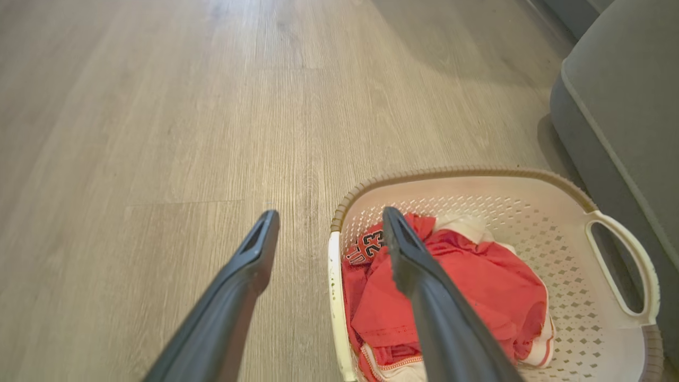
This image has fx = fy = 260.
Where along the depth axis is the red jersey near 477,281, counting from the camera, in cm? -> 30.6 cm.
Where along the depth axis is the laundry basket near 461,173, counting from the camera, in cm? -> 29.3 cm.
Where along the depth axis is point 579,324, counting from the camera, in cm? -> 27.3 cm.
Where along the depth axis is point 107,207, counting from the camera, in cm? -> 40.6 cm.
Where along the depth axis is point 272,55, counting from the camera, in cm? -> 59.7 cm.
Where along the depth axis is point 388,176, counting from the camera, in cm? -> 28.1 cm.
